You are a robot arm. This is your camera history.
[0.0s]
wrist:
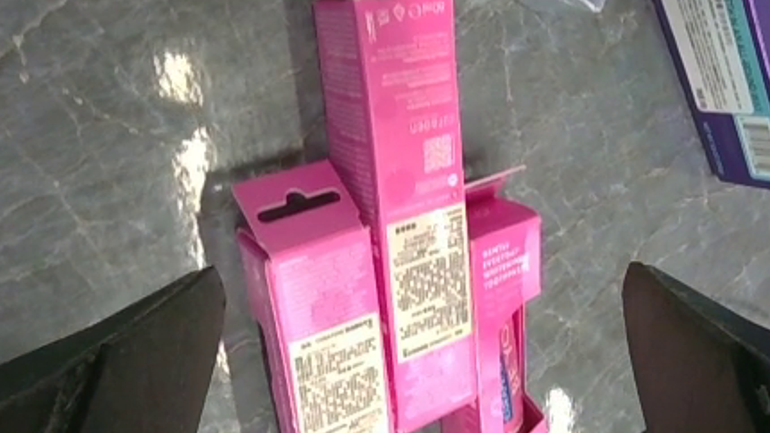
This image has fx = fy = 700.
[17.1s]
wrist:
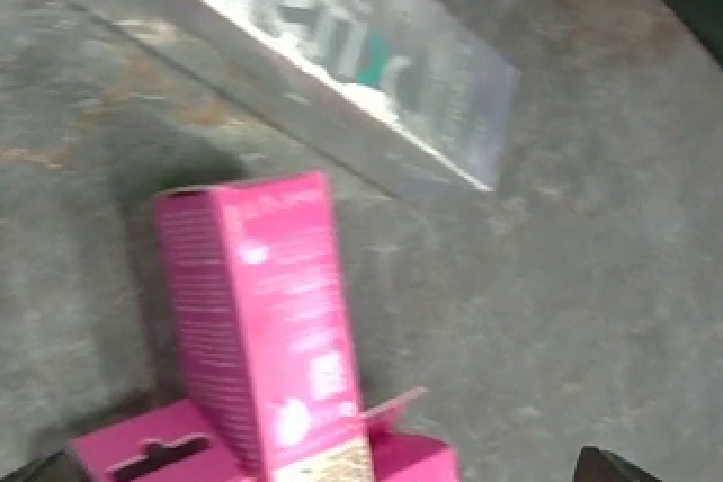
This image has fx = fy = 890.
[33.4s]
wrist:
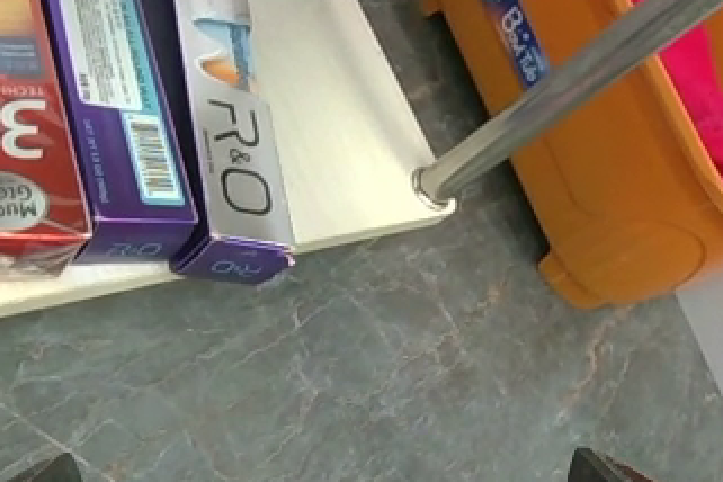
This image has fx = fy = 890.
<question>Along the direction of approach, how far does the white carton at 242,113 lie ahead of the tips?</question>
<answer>approx. 0.285 m</answer>
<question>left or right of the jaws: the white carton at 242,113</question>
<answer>left</answer>
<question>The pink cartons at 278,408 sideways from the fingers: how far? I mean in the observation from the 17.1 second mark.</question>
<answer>0.012 m to the left</answer>
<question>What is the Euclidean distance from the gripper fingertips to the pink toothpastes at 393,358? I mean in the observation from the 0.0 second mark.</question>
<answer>approx. 0.109 m</answer>
